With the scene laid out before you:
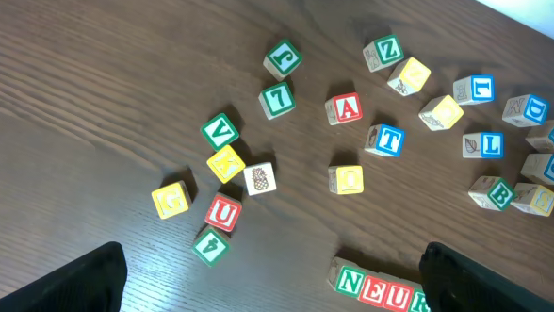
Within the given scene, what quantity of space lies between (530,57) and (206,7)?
42.8 cm

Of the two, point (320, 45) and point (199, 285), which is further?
point (320, 45)

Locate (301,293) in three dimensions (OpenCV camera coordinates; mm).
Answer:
(28, 162, 361)

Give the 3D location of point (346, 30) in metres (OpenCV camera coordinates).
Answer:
(0.084, -0.153, 0.373)

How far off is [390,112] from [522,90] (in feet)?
0.629

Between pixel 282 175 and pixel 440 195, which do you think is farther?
pixel 440 195

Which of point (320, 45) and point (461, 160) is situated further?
point (461, 160)

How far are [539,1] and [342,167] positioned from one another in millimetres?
321

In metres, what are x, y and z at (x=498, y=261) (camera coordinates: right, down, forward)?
(0.287, 0.137, 0.401)

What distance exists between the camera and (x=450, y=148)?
0.392m

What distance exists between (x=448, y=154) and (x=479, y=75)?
9.9 centimetres

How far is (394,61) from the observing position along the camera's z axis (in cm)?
35.0

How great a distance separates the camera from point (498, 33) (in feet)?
1.328

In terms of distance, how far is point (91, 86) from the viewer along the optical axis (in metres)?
0.328

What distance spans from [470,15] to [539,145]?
191 mm

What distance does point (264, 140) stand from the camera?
35.6 centimetres

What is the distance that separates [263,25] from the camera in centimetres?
35.8

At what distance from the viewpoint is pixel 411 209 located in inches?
15.09

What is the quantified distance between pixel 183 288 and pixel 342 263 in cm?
18.2

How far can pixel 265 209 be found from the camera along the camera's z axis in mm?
356

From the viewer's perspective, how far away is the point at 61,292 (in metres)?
0.067
